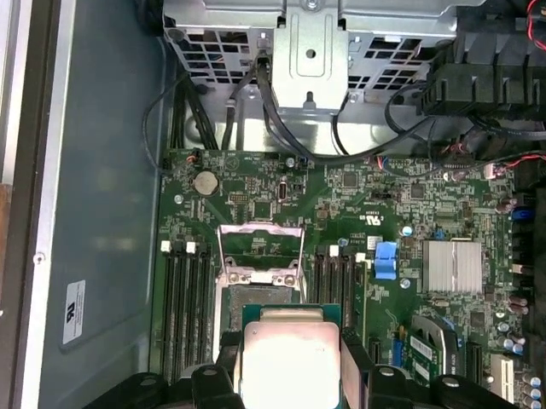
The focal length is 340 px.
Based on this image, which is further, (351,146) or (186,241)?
(351,146)

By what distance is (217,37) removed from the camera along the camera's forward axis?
0.761ft

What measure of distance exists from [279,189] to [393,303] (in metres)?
0.135

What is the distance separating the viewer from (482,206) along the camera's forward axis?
0.944 ft

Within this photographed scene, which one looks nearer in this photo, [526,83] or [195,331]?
[526,83]

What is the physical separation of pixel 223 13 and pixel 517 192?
0.275m

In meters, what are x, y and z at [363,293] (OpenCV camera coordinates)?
(0.077, 0.071, 0.282)

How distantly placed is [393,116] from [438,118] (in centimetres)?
3.9

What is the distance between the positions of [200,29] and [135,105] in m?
0.069

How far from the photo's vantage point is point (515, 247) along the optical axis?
281 millimetres

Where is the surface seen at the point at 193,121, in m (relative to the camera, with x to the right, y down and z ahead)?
(-0.072, -0.080, 0.312)

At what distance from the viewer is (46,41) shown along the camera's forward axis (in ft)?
0.474

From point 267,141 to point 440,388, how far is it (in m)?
0.244

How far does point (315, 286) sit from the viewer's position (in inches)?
10.98

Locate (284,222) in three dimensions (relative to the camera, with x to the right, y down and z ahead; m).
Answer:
(0.011, 0.013, 0.289)

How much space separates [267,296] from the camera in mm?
280

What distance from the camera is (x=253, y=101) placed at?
312 mm

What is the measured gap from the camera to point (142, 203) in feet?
0.849

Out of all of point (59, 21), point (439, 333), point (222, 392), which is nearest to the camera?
point (222, 392)

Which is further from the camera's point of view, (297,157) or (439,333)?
(297,157)

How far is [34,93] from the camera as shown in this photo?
143mm

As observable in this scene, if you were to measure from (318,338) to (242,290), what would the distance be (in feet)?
0.464

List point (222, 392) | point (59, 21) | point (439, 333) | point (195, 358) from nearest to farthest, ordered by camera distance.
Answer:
point (222, 392), point (59, 21), point (439, 333), point (195, 358)
